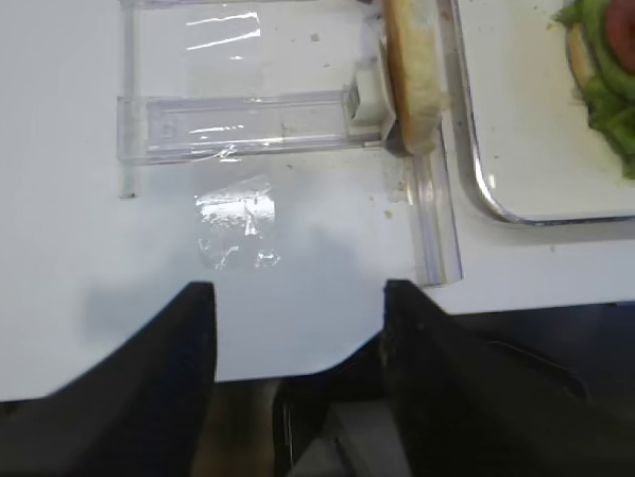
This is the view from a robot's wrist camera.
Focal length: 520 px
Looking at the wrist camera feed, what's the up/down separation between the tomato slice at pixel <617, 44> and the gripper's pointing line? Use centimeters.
up 4.3 cm
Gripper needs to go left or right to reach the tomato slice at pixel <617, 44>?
right
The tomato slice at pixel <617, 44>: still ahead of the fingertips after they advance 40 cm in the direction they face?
nope
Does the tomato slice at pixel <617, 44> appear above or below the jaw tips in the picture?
above
